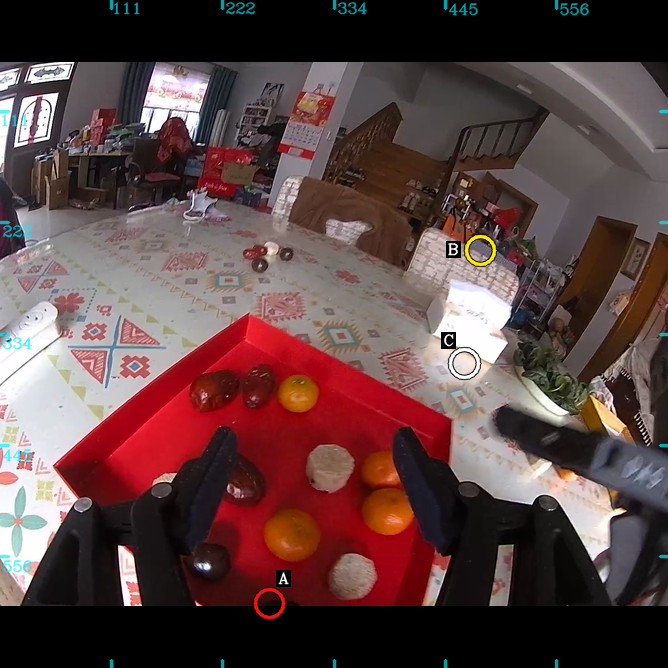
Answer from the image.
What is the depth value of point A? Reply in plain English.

10.6 centimetres or so.

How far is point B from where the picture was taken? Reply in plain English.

That's 257.9 centimetres.

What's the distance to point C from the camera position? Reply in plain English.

Point C sits about 44.7 centimetres away.

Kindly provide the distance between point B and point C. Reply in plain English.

Somewhere around 263.2 centimetres.

